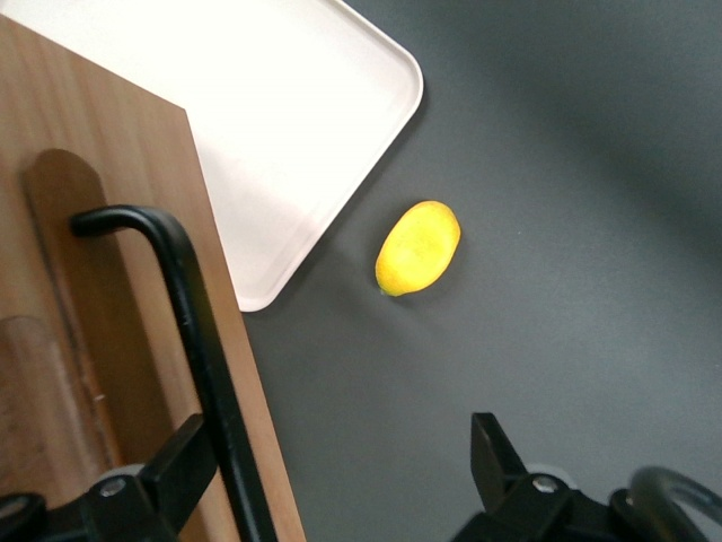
Along the camera's viewing axis, the spot at 287,265 is 39.7 centimetres out.
Looking through the camera, the spot at 157,153 is about 20.1 centimetres away.
The distance separating the spot at 287,265 and the spot at 247,155 is roughly 10.5 centimetres.
Looking through the camera, the spot at 247,155 is about 38.8 centimetres away.
Out of the spot at 26,103 and the spot at 577,49, the one further from the camera is the spot at 577,49.
The scene depth at the spot at 234,234 is 40.0 centimetres.
Between the spot at 234,234 and the spot at 536,393, the distance is 31.0 centimetres.
The range from the camera to the spot at 536,393 is 38.8 centimetres.
